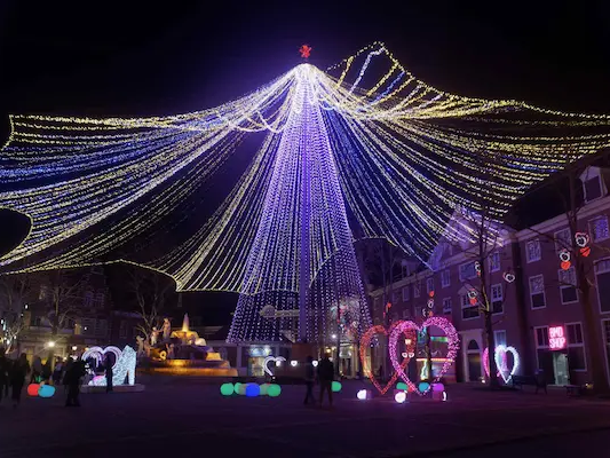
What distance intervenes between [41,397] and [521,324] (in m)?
25.7

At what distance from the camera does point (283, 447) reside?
819 cm

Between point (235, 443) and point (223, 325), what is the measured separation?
62.4m

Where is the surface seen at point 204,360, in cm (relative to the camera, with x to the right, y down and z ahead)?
(-659, 857, 3588)

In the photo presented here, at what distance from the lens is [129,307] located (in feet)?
225

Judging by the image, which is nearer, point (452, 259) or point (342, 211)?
point (342, 211)

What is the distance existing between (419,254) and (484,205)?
692 inches

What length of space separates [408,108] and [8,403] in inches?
623

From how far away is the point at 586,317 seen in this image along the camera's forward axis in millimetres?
21707

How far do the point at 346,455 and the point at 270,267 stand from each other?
24.0 metres

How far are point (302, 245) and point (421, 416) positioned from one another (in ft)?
44.7

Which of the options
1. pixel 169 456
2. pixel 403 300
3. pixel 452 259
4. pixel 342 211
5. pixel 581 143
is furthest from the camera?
pixel 403 300

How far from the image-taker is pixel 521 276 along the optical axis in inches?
1305

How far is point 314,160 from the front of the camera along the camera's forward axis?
25.0 metres

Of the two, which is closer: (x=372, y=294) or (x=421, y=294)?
(x=421, y=294)

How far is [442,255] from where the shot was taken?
41332mm

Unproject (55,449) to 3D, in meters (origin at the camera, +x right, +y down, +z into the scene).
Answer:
(-3.59, 3.17, 7.88)

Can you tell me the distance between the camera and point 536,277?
3181 cm

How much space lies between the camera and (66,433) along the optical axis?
9.62m

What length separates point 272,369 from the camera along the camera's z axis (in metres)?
30.5

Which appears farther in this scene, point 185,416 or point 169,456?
point 185,416

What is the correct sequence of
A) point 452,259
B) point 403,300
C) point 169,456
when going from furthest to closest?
1. point 403,300
2. point 452,259
3. point 169,456

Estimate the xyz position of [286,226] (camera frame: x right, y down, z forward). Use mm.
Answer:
(-993, -157, 29782)
